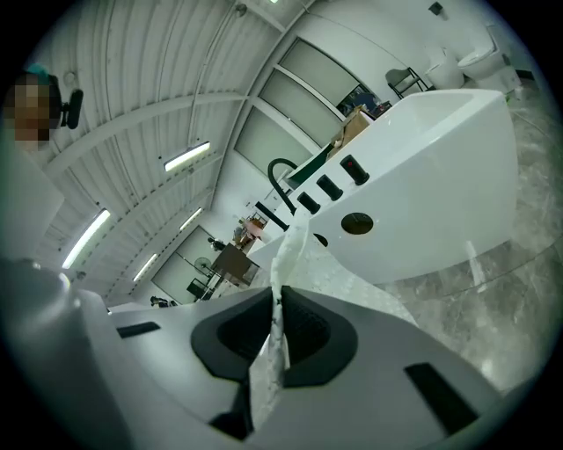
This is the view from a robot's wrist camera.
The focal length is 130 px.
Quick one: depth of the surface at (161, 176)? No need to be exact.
234cm
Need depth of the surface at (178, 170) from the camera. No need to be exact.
275cm
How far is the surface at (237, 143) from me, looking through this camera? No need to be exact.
373cm
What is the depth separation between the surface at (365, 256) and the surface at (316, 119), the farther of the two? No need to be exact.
202cm
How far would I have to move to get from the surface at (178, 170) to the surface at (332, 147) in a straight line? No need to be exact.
362cm
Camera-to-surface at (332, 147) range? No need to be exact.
223cm
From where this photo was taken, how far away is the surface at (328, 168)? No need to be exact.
85cm
